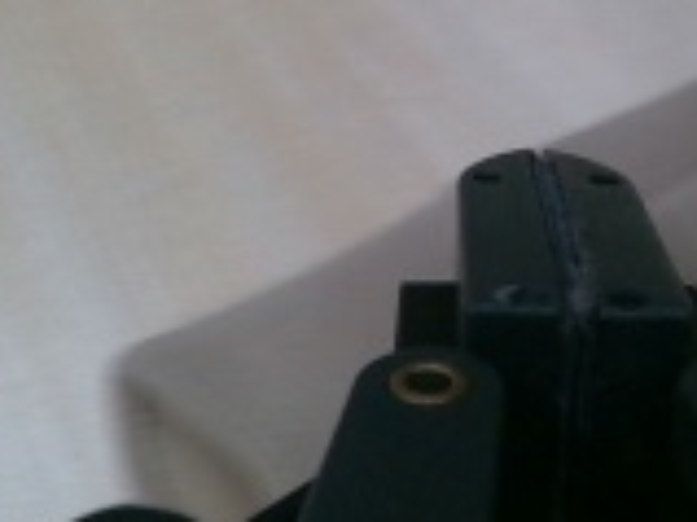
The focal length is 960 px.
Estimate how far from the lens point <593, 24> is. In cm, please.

Roughly 15.5 cm from the viewpoint.

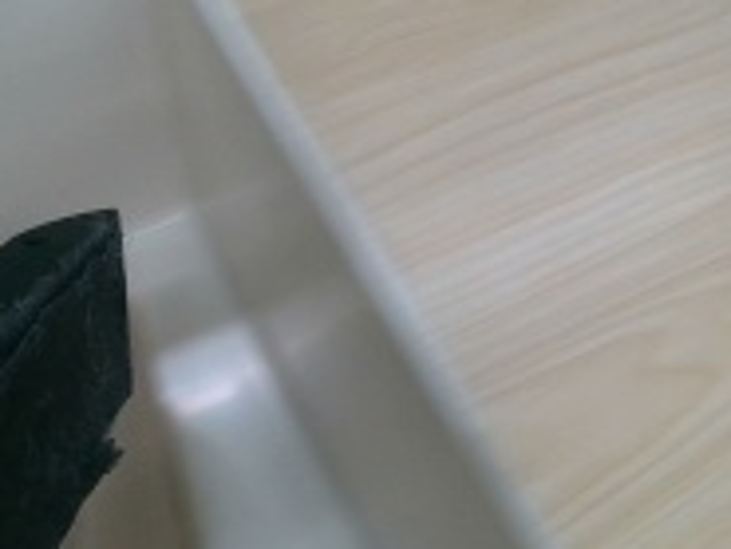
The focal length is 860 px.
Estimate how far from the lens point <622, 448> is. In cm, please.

Roughly 28.9 cm from the viewpoint.

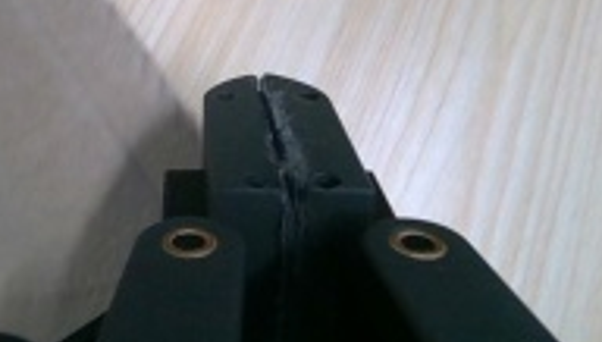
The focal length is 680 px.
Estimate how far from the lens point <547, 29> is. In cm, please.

Roughly 17.5 cm from the viewpoint.

